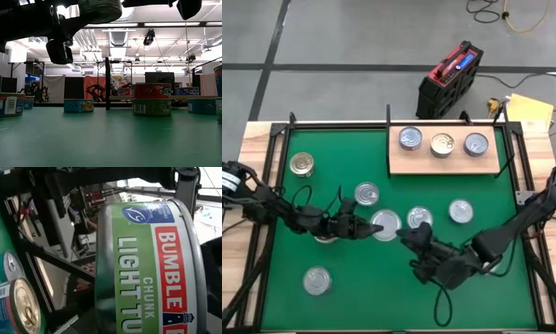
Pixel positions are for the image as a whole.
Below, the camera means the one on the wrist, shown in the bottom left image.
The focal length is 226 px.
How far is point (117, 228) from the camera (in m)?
0.077
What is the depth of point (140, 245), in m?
0.074
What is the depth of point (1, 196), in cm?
48.7
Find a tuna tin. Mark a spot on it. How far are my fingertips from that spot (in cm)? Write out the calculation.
Where the fingertips would meet: pixel (145, 307), depth ≈ 11.0 cm
Tuna tin: pixel (145, 289), depth ≈ 6.9 cm
Forward = object depth − fingertip depth = 6.9 − 11.0 = -4.1 cm
Right of the fingertips ≈ -0.3 cm
Down from the fingertips ≈ -1.2 cm
Distance = √(forward² + right² + down²) = √((-4.1)² + (-0.3)² + (-1.2)²) = 4.3 cm
